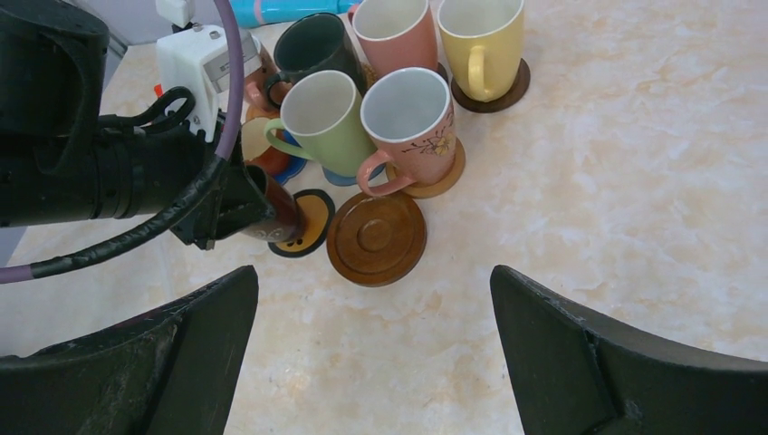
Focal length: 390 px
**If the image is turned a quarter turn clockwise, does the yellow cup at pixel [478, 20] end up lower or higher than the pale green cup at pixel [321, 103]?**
lower

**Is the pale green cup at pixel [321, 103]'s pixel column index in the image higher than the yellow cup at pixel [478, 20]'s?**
no

